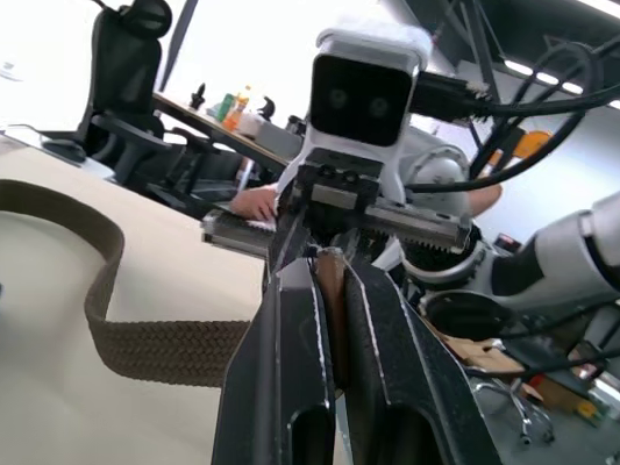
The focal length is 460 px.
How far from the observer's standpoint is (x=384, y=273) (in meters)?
0.085

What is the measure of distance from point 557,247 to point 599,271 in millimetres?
29

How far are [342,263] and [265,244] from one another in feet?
0.413

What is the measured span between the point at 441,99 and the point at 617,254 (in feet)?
0.588

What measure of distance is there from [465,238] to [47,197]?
383 mm

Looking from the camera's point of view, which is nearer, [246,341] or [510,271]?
[246,341]

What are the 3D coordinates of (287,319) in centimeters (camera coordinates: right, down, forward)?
(-0.3, 1.3, 7.0)

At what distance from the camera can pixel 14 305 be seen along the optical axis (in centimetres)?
28.1

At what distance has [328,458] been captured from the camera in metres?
0.062

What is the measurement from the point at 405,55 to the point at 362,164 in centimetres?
4.8

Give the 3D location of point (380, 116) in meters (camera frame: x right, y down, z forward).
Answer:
(0.029, -0.048, 0.194)

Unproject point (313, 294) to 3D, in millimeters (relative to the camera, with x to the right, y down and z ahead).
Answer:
(0, 10, 76)

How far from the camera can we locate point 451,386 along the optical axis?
0.063 meters

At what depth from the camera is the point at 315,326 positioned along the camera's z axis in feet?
0.228

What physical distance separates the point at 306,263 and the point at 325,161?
119mm

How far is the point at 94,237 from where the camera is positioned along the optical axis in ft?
1.357

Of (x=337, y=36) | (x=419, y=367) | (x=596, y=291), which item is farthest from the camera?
(x=596, y=291)

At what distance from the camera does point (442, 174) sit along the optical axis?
1.045 feet

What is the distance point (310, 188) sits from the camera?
0.624 feet

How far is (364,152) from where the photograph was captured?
0.208 meters

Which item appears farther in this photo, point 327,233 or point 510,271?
point 510,271

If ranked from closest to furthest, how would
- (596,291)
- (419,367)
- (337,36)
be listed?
(419,367) < (337,36) < (596,291)

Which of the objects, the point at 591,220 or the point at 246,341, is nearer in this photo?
the point at 246,341
